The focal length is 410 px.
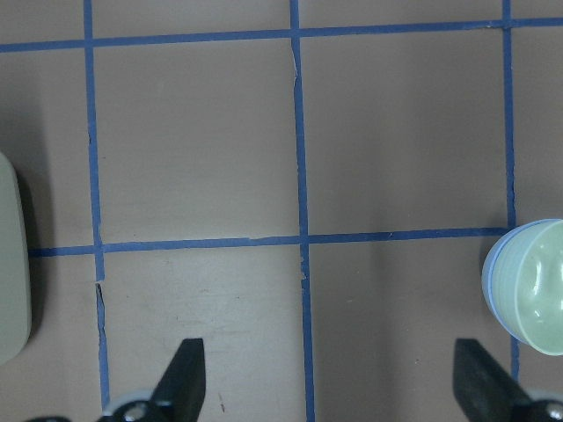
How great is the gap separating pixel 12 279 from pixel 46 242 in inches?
2.13

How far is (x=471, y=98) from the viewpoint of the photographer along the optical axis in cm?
46.9

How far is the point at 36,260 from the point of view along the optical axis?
0.49 meters

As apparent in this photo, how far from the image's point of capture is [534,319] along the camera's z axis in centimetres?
44.9

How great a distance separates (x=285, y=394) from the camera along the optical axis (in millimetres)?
483

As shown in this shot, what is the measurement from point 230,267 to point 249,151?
13.8 cm

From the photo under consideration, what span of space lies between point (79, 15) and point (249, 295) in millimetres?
385

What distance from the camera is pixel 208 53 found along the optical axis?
47.4 centimetres

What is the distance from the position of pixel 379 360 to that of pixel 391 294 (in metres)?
0.08

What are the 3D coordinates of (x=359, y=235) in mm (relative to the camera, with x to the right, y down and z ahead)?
(88, 26, 476)

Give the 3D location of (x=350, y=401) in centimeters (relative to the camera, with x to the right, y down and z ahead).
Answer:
(7.9, 22.3, 48.2)

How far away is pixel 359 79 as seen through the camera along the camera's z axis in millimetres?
471

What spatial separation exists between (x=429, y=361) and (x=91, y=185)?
44.9cm

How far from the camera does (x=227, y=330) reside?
1.582 ft

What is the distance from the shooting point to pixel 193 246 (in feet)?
1.58

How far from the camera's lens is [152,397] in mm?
114

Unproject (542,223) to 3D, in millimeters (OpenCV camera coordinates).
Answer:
(266, 11, 419)

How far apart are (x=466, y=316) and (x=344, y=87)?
0.996ft
